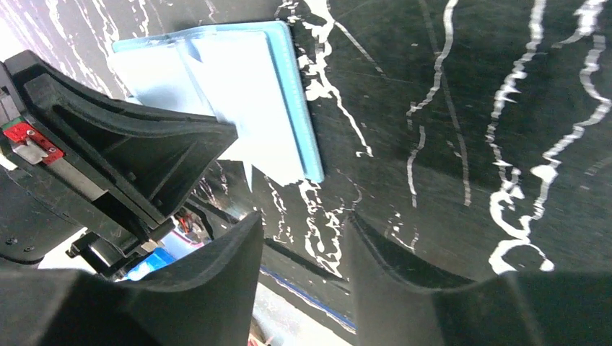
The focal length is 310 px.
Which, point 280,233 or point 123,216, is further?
point 280,233

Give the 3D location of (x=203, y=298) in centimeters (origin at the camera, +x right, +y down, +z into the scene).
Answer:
(-2.1, 2.5, 6.4)

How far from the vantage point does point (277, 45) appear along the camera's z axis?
6.38 inches

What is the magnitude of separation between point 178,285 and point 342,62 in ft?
0.414

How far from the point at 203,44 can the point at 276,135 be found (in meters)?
0.071

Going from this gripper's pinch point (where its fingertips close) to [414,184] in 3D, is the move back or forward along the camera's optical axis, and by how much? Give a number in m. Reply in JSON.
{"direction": "forward", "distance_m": 0.021}

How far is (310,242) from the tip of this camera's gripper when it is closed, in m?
0.147

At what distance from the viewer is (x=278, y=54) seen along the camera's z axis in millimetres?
165

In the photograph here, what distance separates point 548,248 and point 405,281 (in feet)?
0.390

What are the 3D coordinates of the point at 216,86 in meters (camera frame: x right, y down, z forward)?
(-0.060, -0.060, 0.208)

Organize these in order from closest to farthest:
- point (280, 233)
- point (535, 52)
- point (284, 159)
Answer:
point (535, 52) < point (284, 159) < point (280, 233)

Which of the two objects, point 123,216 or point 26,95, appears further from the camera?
point 123,216

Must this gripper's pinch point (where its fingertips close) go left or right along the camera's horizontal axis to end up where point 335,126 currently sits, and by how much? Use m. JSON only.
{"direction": "right", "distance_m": 0.019}

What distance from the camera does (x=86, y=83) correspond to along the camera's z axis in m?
0.409

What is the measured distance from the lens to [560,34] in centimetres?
9.7

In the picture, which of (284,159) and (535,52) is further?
(284,159)

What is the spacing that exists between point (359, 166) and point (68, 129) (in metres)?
0.145

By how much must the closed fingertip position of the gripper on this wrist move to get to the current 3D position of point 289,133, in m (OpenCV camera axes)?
(-0.008, -0.045, 0.045)

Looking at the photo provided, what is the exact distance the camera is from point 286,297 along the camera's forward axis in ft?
1.424

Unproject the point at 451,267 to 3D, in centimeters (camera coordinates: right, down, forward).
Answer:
(9.0, 5.7, 19.3)

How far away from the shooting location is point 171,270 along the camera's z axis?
7.7 cm

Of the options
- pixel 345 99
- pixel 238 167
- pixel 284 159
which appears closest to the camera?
pixel 345 99

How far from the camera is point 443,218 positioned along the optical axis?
17.2cm

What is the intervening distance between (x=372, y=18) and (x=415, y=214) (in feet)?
0.361

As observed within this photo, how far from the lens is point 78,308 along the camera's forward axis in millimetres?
35

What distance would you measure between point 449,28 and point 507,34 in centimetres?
1.9

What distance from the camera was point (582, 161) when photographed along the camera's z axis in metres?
0.114
